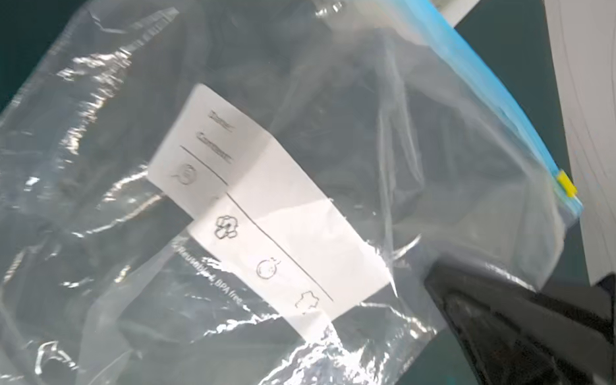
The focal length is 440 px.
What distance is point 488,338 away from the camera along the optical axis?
0.651 ft

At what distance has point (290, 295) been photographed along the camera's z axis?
0.19 m

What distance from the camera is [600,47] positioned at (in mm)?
582

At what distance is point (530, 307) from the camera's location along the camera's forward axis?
19.8 centimetres

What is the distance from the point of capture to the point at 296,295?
0.19 metres

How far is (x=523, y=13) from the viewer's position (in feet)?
1.76

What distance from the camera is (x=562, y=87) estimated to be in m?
0.63
